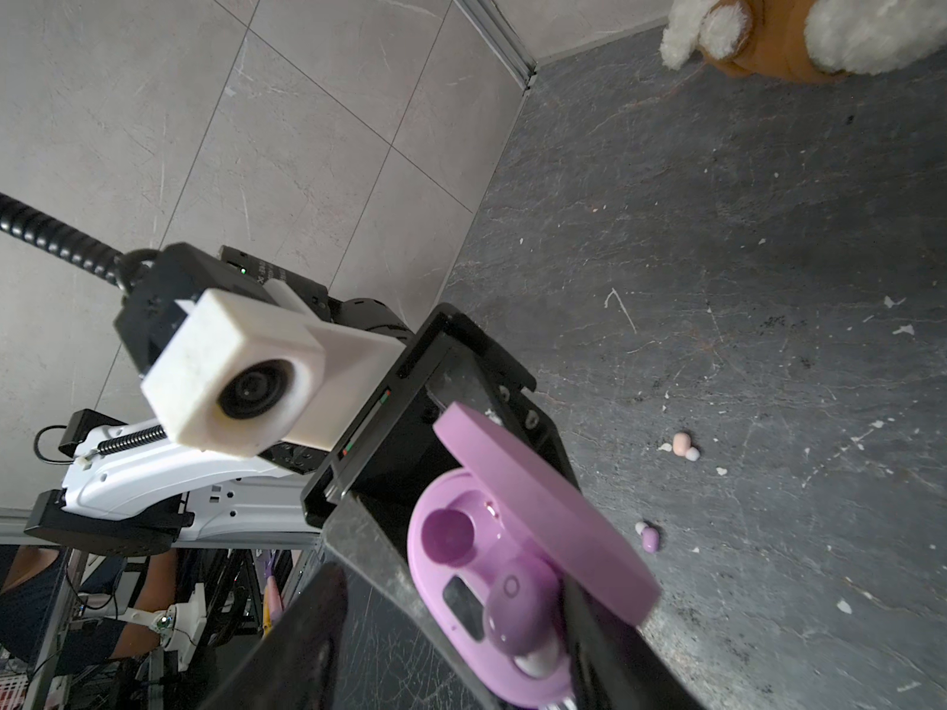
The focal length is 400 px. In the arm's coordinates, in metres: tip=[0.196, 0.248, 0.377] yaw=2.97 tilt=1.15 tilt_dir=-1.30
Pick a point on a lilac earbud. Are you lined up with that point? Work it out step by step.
Lilac earbud: at (522, 602)
Where the gripper would land if lowered straight down: (489, 583)
Error right in the image ≈ 0.010 m
Error up in the image ≈ -0.004 m
Image right, in the arm's axes = (cos(yaw), sin(yaw)) = (cos(2.97), sin(2.97)) = (-0.985, 0.171)
Image up, in the arm's axes = (-sin(yaw), cos(yaw)) = (-0.171, -0.985)
Move = error right × image right + error up × image up = 0.010 × (-0.985, 0.171) + (-0.004) × (-0.171, -0.985) = (-0.009, 0.006) m
New position = tip + move = (0.196, 0.248) + (-0.009, 0.006) = (0.187, 0.254) m
Distance to move = √((-0.009)² + 0.006²) = 0.011 m
Lined up (within 0.02 m)? 0.011 < 0.02, so yes
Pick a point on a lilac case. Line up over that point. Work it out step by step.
Lilac case: at (577, 548)
Where the gripper would land if lowered straight down: (489, 583)
Error right in the image ≈ 0.031 m
Error up in the image ≈ 0.005 m
Image right, in the arm's axes = (cos(yaw), sin(yaw)) = (cos(2.97), sin(2.97)) = (-0.985, 0.171)
Image up, in the arm's axes = (-sin(yaw), cos(yaw)) = (-0.171, -0.985)
Move = error right × image right + error up × image up = 0.031 × (-0.985, 0.171) + 0.005 × (-0.171, -0.985) = (-0.031, 0.000) m
New position = tip + move = (0.196, 0.248) + (-0.031, 0.000) = (0.165, 0.248) m
Distance to move = √((-0.031)² + 0.000²) = 0.031 m
Lined up to begin with (within 0.02 m)? 0.031 ≥ 0.02, so no
